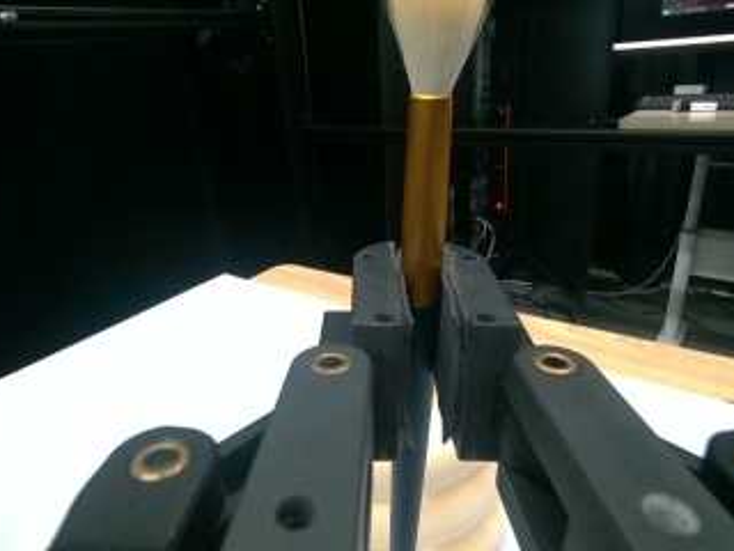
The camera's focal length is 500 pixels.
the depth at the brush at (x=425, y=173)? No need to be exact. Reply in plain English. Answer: Roughly 92mm.
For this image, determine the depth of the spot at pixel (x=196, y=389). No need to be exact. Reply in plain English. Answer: About 413mm.
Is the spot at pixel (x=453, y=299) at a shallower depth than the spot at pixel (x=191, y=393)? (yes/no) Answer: yes
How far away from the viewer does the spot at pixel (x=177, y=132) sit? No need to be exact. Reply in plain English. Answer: Somewhere near 1262mm.
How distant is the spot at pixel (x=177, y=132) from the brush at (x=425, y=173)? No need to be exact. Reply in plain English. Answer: 1314mm
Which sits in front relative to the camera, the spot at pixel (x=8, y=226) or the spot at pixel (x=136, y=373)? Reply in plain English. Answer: The nearer one is the spot at pixel (x=136, y=373).
